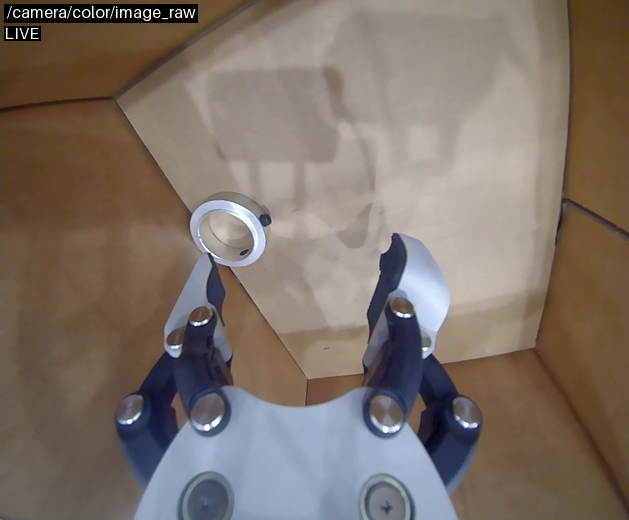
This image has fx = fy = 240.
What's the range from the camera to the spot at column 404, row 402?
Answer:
Maybe 6.0 cm.
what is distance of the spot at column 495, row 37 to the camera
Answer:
The spot at column 495, row 37 sits about 8.9 cm away.
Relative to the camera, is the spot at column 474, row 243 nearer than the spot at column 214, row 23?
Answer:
No.
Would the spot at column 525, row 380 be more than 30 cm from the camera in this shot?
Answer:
No.
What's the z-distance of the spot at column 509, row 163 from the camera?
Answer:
The spot at column 509, row 163 sits about 11.6 cm away.
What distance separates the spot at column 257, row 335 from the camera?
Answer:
18.9 cm from the camera.
